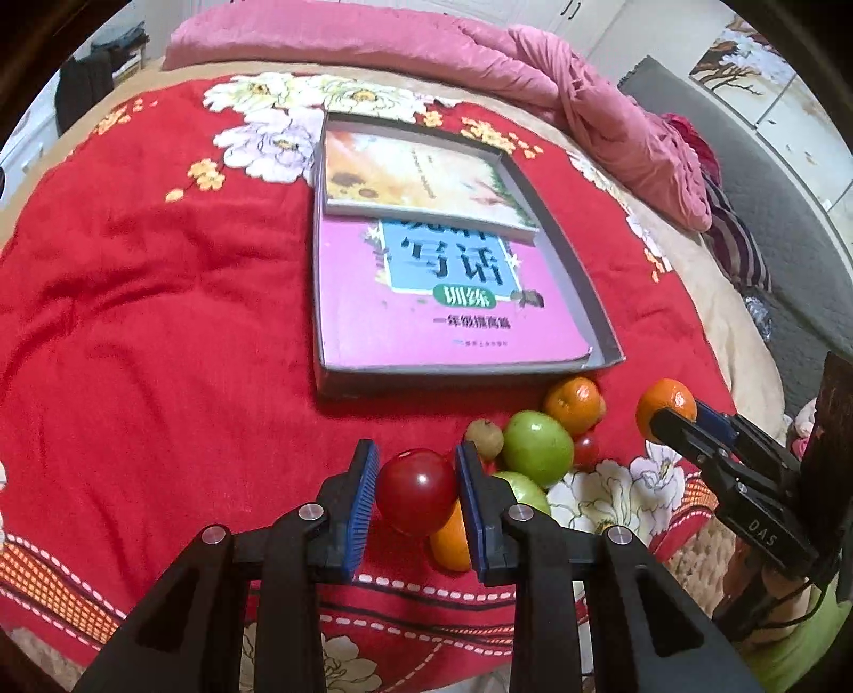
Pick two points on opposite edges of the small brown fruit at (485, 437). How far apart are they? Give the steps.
Physical size ≈ 2.4 cm
Edge pixels: (471, 423), (500, 452)
Apparent size = √((500 - 471)² + (452 - 423)²) = 41 px
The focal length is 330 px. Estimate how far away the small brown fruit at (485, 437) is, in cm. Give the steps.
Distance = focal length × physical size / apparent size = 330 × 2.4 / 41 = 19.3 cm
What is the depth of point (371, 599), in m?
0.135
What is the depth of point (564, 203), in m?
0.363
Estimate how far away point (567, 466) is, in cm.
18.6
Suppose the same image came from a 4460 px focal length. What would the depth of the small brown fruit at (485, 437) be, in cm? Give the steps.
Distance = focal length × physical size / apparent size = 4460 × 2.4 / 41 = 261.1 cm
